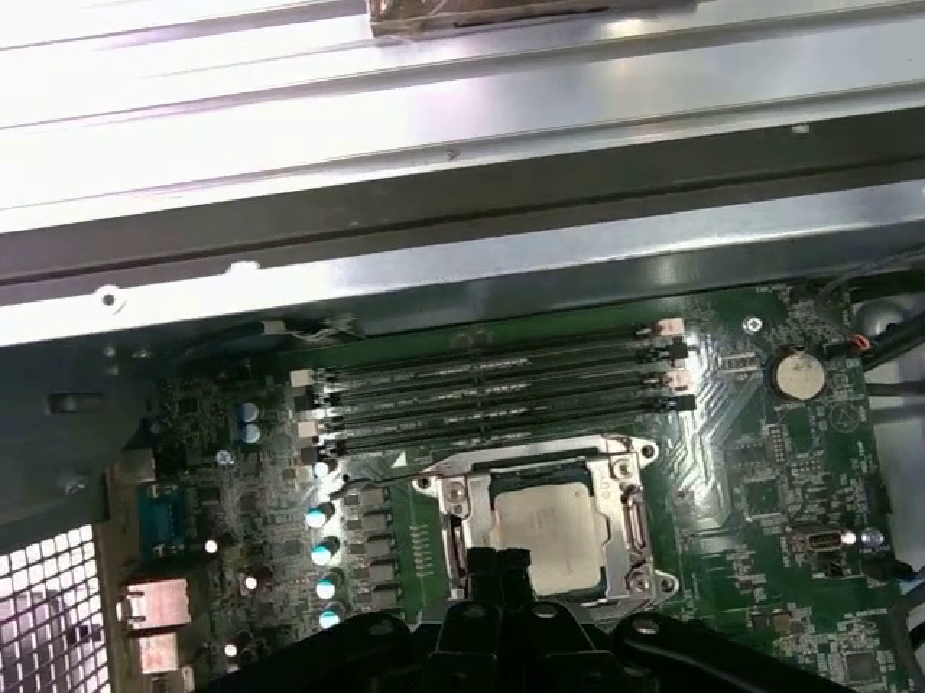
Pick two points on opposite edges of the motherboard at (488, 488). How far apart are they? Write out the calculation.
Real size ≈ 30.5 cm
Edge pixels: (138, 488), (882, 488)
Size in the image = 882 - 138 = 744 px
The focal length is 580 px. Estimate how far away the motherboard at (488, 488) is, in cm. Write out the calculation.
Distance from the camera = focal length · real size / size in the image = 580 · 30.5 / 744 = 23.8 cm
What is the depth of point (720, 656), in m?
0.097
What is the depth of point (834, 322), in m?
0.240
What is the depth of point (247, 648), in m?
0.233
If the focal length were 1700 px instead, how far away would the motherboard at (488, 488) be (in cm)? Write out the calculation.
Distance from the camera = focal length · real size / size in the image = 1700 · 30.5 / 744 = 69.7 cm
